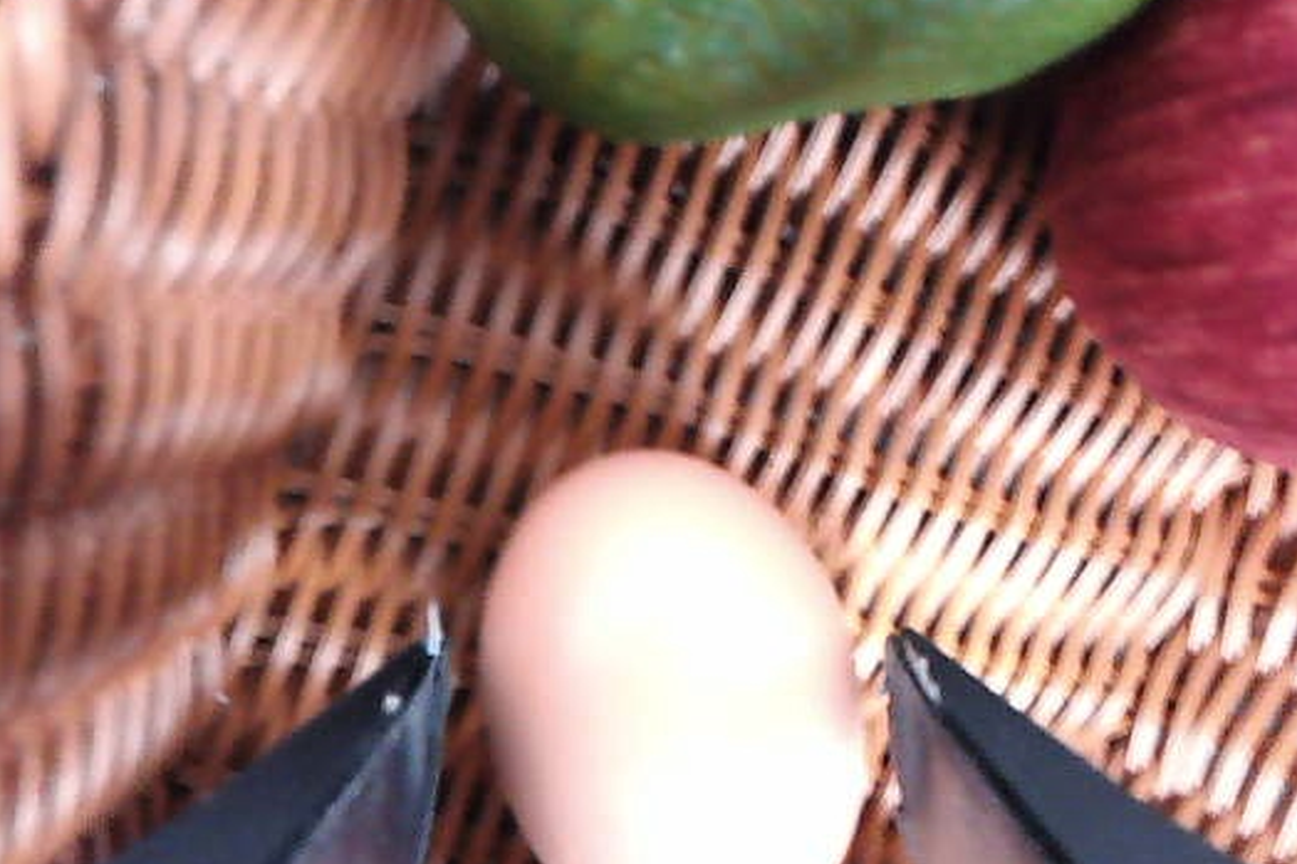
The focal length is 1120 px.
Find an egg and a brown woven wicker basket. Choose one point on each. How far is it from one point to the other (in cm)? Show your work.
Egg: pixel (667, 682), depth ~ 11.7 cm
Brown woven wicker basket: pixel (238, 342), depth ~ 11.6 cm
Gap in the image plane ~ 5.6 cm
Depth gap = 11.7 - 11.6 = 0.1 cm
Total distance = sqrt(gap in the image plane**2 + depth gap**2) = sqrt(5.6**2 + 0.1**2) = 5.6 cm
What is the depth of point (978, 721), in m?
0.10
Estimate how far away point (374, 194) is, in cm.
13.0
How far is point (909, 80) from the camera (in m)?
0.10
